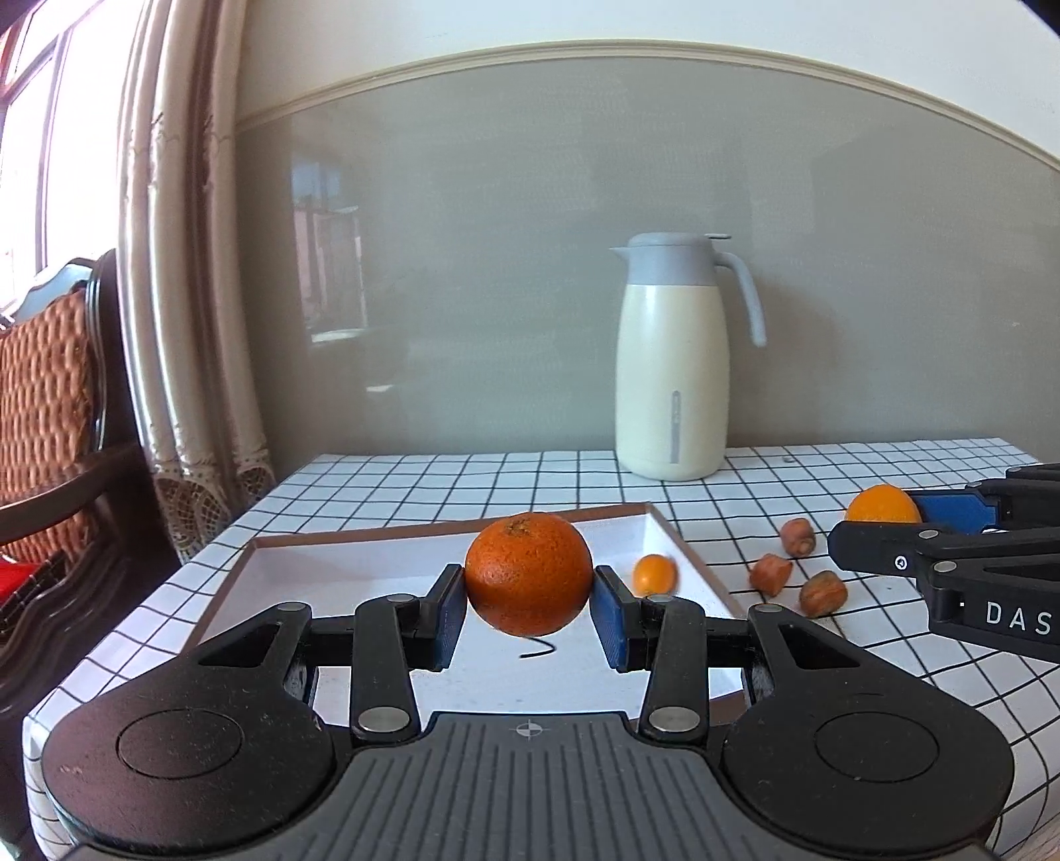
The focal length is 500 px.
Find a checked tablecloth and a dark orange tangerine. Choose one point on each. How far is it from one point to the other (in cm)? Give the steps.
Checked tablecloth: at (463, 477), depth ~ 59.0 cm
Dark orange tangerine: at (527, 572), depth ~ 13.4 cm
Gap in the image plane ~ 7.9 cm
Depth gap = 59.0 - 13.4 = 45.6 cm
Total distance = sqrt(gap in the image plane**2 + depth gap**2) = sqrt(7.9**2 + 45.6**2) = 46.3 cm
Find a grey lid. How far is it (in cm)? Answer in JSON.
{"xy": [670, 263], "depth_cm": 47.3}
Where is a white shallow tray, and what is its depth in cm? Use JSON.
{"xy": [371, 570], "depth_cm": 37.8}
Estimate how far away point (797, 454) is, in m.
0.589
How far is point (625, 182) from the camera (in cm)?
55.7
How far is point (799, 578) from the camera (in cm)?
34.8
